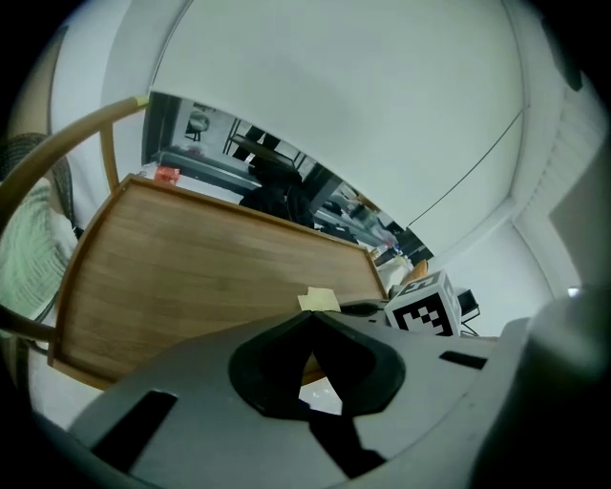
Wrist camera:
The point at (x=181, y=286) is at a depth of 0.145 meters.
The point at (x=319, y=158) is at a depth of 0.557 meters.
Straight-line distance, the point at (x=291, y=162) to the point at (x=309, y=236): 1.335 meters.
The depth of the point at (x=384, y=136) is 0.509 meters.
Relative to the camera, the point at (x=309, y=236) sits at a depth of 0.353 meters.
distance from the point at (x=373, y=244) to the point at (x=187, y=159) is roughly 1.643 meters
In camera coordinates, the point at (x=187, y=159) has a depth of 0.548 meters.
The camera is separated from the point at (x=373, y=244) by 1.445 meters.
